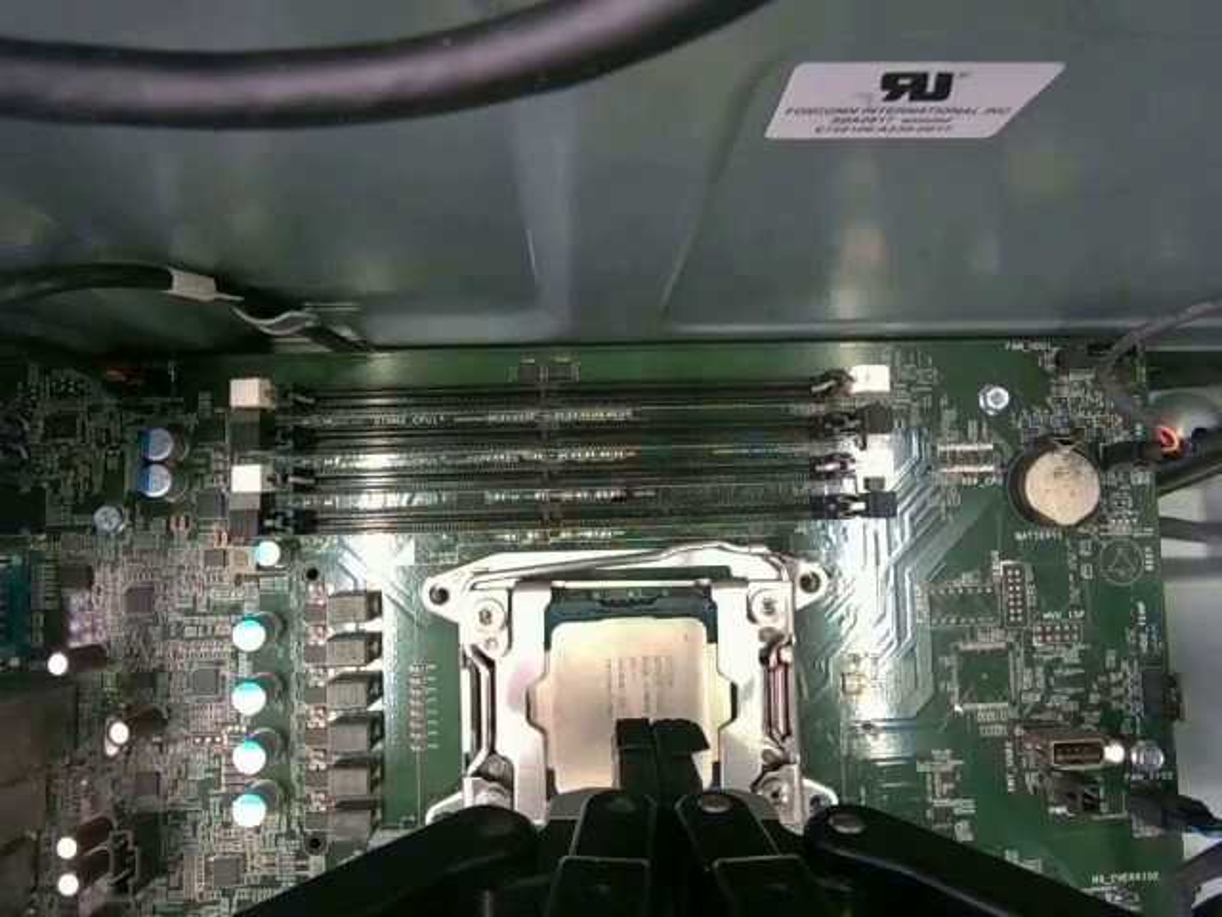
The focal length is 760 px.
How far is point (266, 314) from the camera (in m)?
0.17
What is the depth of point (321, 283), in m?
0.16
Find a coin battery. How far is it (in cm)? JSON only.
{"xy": [1051, 480], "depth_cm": 19.4}
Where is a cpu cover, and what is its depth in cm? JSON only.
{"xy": [505, 698], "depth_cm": 18.4}
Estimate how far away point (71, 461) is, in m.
0.19
